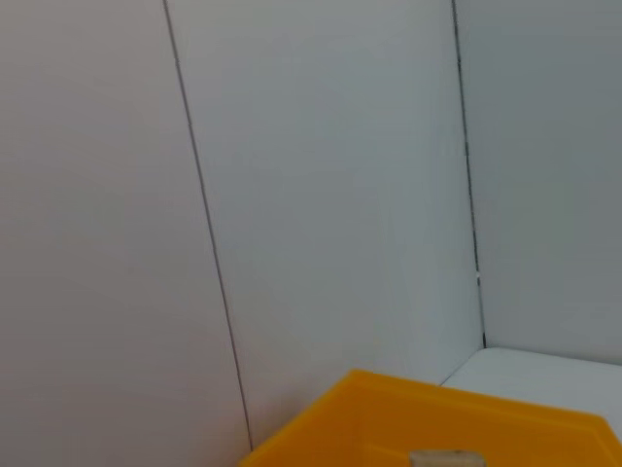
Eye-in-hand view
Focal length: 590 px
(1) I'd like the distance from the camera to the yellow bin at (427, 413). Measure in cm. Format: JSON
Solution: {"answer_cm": 43.4}
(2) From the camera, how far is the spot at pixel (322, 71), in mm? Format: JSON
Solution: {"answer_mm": 500}
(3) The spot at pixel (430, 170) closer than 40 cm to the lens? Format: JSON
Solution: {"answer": false}
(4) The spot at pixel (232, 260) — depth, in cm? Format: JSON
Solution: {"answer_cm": 43.3}
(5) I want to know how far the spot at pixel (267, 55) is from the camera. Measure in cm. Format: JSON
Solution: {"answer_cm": 45.1}
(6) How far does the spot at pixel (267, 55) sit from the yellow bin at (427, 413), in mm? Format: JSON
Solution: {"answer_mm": 291}
